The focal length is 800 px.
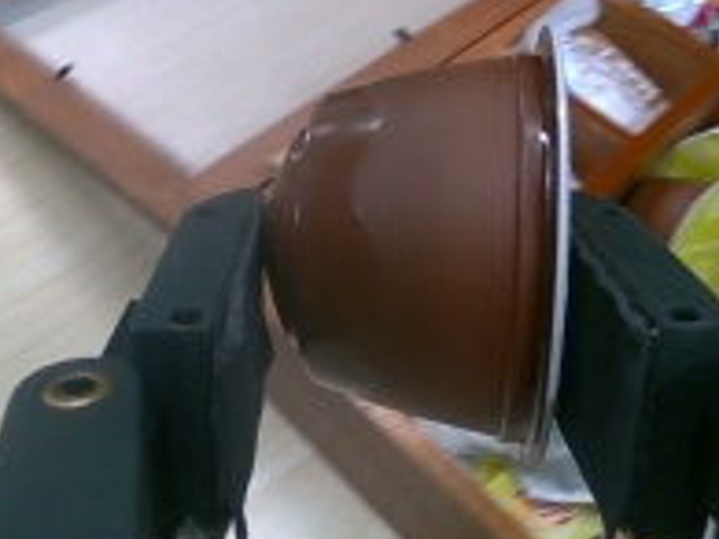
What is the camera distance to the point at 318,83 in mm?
326

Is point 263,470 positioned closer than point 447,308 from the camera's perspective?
No

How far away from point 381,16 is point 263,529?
0.229 m

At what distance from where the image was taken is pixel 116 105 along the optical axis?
0.999 ft

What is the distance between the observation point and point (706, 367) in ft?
0.244

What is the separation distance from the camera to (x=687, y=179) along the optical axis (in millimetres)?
262

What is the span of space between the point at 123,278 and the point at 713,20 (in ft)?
0.790

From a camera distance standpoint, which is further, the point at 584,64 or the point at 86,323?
the point at 584,64

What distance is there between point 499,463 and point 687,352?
0.143m

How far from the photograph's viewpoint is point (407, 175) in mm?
89

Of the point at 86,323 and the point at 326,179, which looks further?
the point at 86,323

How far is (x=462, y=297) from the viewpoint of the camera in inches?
3.41

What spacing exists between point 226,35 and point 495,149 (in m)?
0.273

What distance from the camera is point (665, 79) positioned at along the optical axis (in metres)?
0.300

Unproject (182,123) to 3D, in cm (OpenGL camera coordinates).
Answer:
(-6.8, 5.6, -30.3)

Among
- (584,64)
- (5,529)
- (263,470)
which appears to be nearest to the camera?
(5,529)

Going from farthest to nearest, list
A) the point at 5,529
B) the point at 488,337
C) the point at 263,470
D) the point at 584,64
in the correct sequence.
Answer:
the point at 584,64, the point at 263,470, the point at 488,337, the point at 5,529

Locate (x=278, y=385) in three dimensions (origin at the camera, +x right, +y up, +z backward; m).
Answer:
(-0.024, -0.034, -0.241)

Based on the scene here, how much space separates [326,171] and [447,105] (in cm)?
1.6

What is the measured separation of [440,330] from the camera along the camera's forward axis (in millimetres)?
89

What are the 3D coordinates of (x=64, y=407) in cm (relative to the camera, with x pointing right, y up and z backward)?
(-2.5, -1.2, -6.7)

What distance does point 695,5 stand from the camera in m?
0.313

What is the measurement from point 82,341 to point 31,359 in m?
0.016
